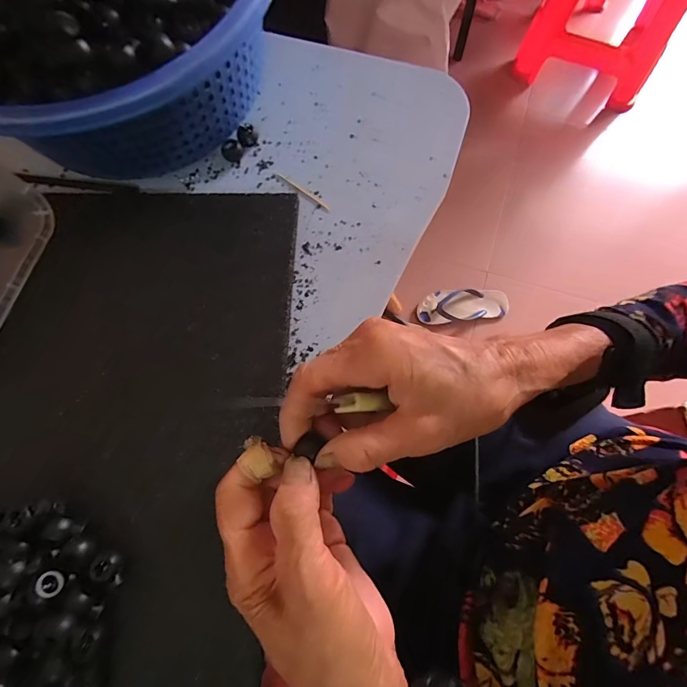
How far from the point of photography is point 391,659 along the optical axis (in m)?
0.186

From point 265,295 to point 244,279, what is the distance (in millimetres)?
20

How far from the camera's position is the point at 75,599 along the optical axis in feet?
0.723

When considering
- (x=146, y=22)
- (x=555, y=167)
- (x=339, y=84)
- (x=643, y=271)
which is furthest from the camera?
(x=643, y=271)

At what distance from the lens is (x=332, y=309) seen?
29.7cm

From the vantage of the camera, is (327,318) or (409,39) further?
(409,39)

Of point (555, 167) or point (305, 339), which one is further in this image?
point (555, 167)

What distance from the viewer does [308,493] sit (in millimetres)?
185

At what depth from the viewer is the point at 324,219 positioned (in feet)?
1.046

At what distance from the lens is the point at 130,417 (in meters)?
0.262

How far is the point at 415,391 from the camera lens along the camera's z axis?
18.4cm

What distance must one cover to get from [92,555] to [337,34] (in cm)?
148.5

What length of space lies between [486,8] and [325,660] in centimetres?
206.9

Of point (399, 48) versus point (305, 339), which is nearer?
point (305, 339)

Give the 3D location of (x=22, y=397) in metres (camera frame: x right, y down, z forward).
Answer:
(-0.226, 0.038, 0.274)

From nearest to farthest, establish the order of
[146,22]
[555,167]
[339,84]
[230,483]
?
1. [230,483]
2. [146,22]
3. [339,84]
4. [555,167]

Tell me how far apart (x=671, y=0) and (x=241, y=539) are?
171.7 cm

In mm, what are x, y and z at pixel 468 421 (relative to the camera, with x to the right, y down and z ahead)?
(60, 37, 187)

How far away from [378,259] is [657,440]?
0.299 meters

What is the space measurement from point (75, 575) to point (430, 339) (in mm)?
245

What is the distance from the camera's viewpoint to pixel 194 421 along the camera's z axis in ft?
0.858

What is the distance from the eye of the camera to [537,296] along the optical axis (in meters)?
1.062

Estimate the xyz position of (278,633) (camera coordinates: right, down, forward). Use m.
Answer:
(-0.028, 0.125, 0.168)
